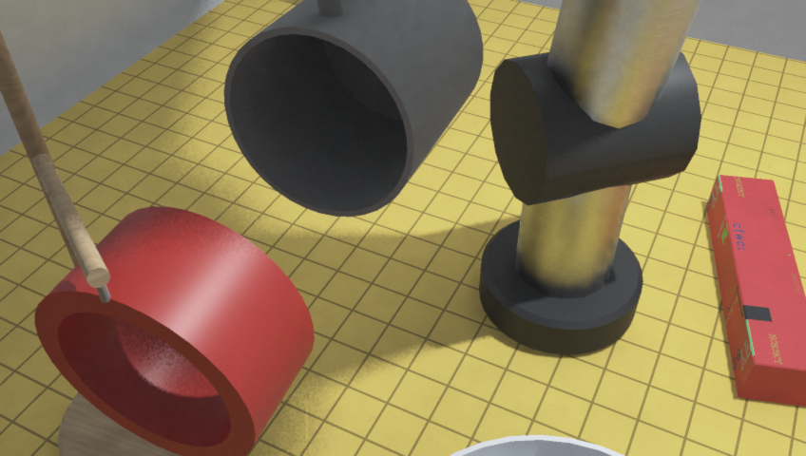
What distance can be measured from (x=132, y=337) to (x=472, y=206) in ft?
1.223

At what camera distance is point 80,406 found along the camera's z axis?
1.631ft

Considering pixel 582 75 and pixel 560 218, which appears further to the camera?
pixel 560 218

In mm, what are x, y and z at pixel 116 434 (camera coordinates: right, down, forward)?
(-178, 129, 482)

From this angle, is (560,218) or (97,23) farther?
(97,23)

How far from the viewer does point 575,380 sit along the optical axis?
0.526m

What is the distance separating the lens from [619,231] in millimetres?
515

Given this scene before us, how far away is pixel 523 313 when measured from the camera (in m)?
0.527

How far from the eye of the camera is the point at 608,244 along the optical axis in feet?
1.667

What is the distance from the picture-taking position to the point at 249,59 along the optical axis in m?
0.339

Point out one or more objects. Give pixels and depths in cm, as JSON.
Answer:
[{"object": "box", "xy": [758, 290], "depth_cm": 53.5}]

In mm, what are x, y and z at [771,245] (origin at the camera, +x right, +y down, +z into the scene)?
(270, 13, 567)

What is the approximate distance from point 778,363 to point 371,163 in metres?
0.297

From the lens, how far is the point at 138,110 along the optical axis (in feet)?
2.520

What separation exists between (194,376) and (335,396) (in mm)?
188

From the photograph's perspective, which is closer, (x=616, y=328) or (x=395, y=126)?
(x=395, y=126)

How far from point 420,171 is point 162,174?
232 mm

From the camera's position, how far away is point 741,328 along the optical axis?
0.522 meters
